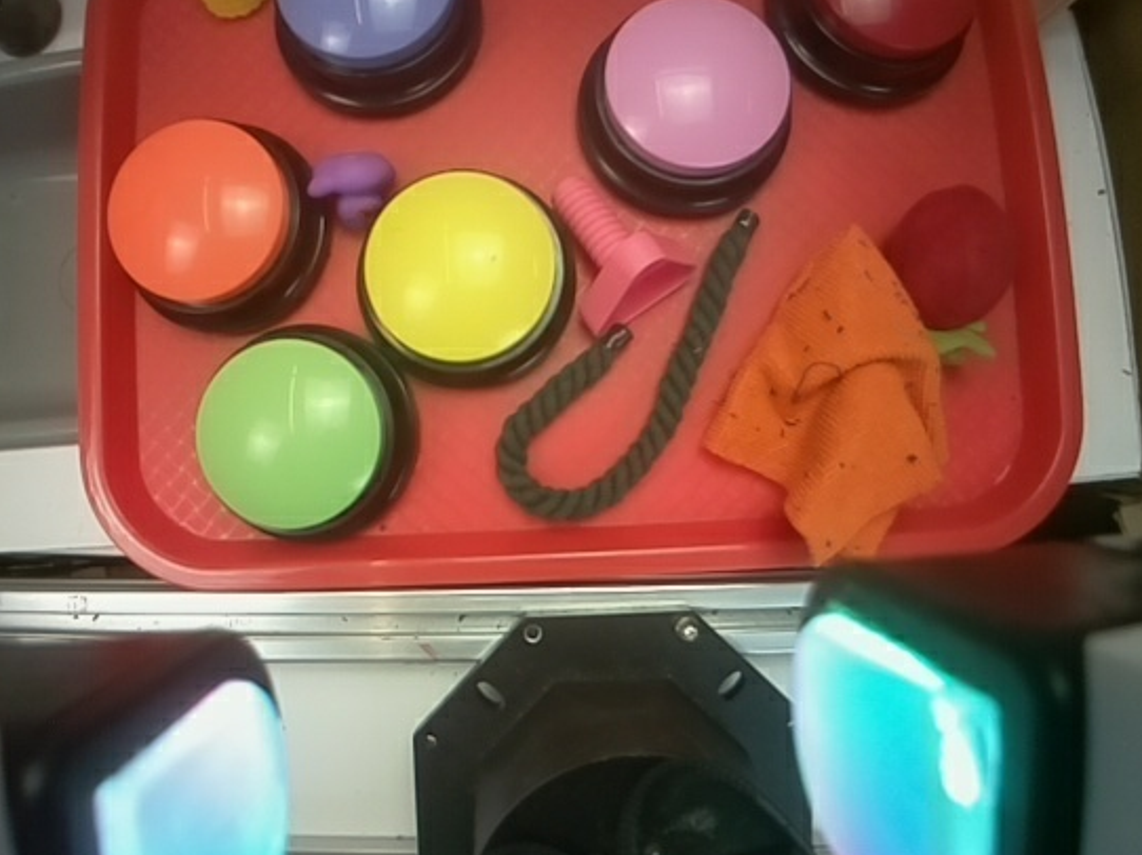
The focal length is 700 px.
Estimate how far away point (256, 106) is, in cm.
29.1
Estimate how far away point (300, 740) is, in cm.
27.9
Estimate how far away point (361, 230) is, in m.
0.287
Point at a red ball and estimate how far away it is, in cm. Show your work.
Position in the image: (953, 253)
Endpoints: (923, 197), (989, 309)
Apparent size = √((989 - 923)² + (309 - 197)²) = 130 px
Real size ≈ 5.0 cm
Depth = focal length · real size / apparent size = 700 · 5.0 / 130 = 26.9 cm
